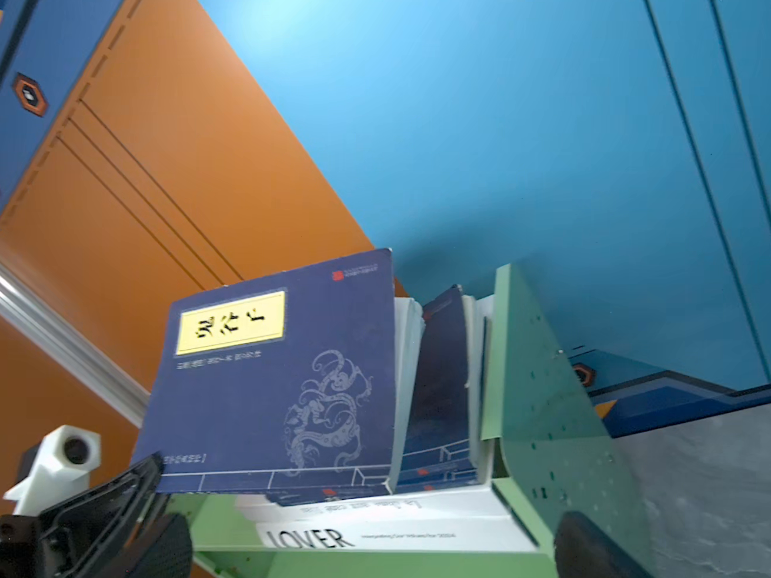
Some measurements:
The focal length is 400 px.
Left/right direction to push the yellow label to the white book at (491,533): right.
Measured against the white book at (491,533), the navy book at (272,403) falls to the left in the image.
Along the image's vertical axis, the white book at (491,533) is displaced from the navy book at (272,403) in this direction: down.
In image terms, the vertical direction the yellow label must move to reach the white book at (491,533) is down.
